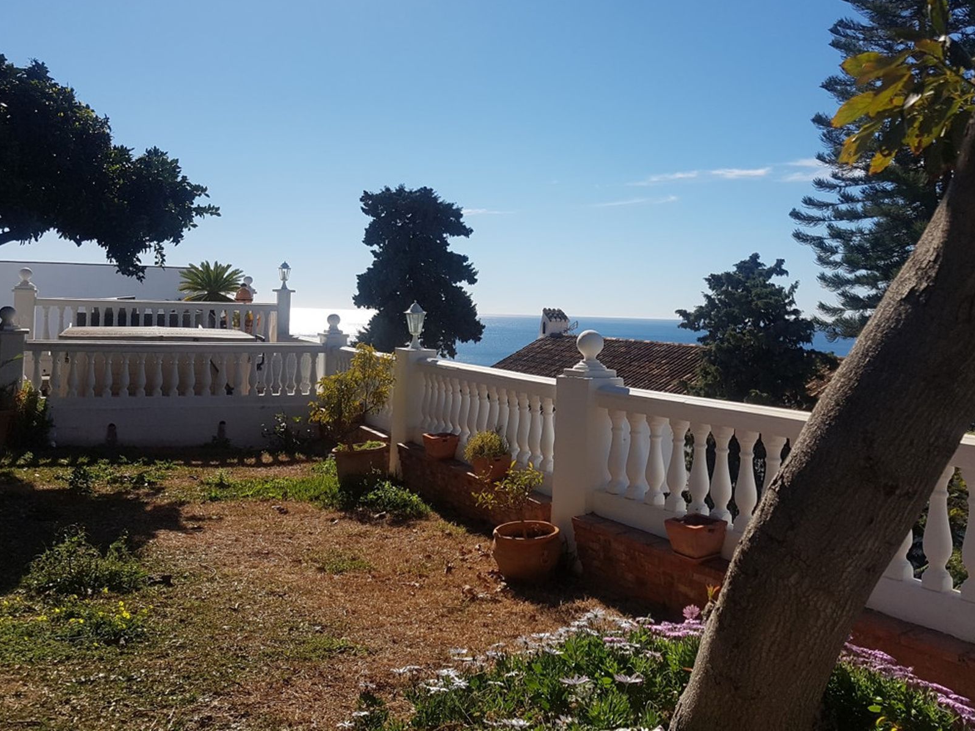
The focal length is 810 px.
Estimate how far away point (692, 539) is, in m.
4.082
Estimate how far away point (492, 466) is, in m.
5.805
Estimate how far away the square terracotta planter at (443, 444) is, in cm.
671.9
